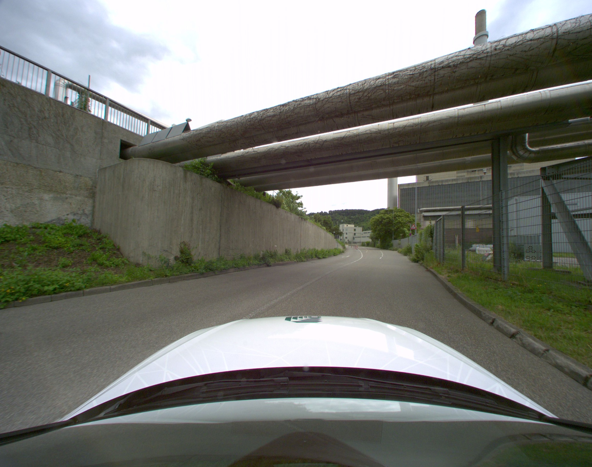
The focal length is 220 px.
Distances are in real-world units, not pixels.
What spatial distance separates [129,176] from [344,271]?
944cm

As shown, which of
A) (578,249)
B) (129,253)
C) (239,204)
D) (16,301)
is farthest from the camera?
(239,204)

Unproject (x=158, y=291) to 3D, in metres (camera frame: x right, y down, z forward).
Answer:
(-3.84, 1.58, 6.02)

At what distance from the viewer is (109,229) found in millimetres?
9034

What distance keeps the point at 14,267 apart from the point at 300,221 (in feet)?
53.5

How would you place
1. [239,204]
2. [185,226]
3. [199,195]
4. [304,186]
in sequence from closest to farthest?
[185,226], [199,195], [239,204], [304,186]

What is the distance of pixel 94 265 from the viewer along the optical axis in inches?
275

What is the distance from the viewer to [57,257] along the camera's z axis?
681 cm

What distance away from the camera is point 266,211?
14.9 metres

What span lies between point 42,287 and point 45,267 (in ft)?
2.52

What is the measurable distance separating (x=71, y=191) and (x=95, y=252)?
407 centimetres

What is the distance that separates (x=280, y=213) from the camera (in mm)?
16518

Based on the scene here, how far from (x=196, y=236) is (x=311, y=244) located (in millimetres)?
14921

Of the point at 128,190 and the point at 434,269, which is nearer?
the point at 128,190

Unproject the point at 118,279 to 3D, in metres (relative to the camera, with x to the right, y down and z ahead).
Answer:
(-5.07, 1.31, 6.17)

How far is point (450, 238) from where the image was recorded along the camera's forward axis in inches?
391

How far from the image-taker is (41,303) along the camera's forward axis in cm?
477

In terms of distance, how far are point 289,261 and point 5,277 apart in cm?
1142

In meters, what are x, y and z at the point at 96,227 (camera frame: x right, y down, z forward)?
(-8.67, -0.22, 9.45)

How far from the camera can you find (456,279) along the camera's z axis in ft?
22.4

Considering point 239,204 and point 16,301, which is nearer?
point 16,301

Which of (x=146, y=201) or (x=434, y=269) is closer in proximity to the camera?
(x=146, y=201)

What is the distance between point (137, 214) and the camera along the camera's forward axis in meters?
8.18
